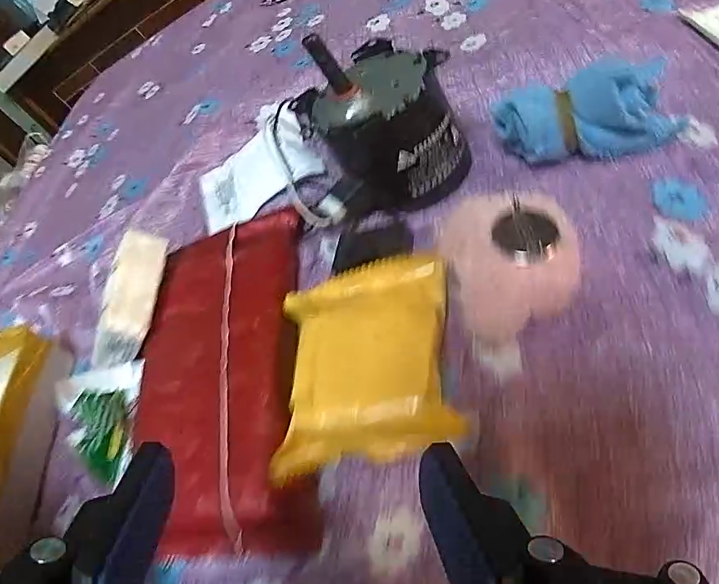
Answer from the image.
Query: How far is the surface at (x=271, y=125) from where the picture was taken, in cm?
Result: 29.7
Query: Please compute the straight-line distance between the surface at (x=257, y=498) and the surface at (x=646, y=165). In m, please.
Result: 0.199
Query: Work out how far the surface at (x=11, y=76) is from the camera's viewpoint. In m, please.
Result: 1.106
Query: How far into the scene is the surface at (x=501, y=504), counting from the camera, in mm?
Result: 87
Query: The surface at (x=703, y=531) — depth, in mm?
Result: 105
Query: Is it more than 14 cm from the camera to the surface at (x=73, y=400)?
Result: Yes.
